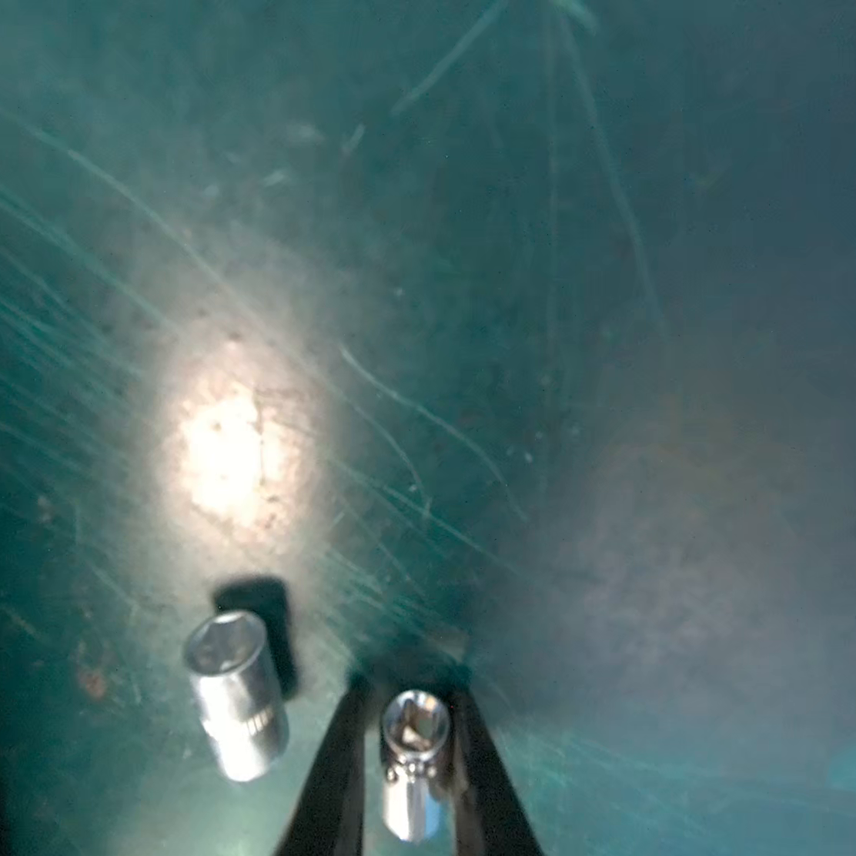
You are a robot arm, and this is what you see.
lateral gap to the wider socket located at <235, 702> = 0.023 m to the left
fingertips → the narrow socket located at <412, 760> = 0.013 m
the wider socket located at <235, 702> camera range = 0.077 m
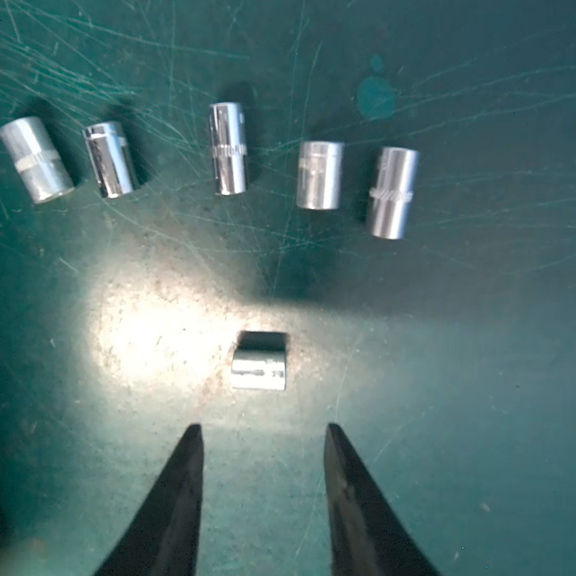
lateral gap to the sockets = 0.008 m to the left
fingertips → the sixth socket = 0.033 m
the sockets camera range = 0.107 m
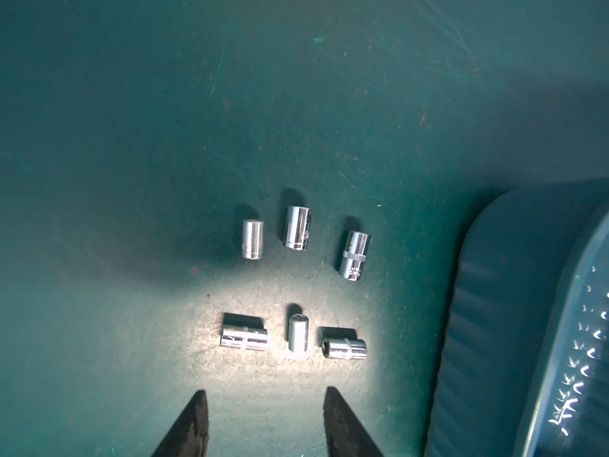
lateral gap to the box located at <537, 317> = 0.114 m to the right
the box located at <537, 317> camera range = 0.107 m
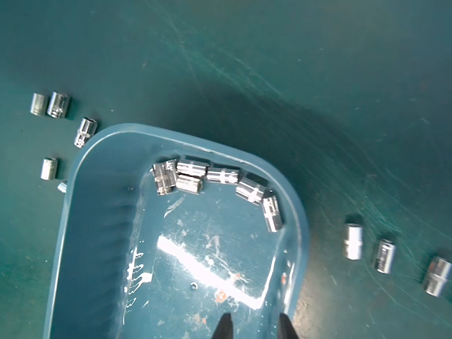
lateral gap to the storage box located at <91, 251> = 0.123 m to the left
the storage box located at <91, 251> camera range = 0.188 m
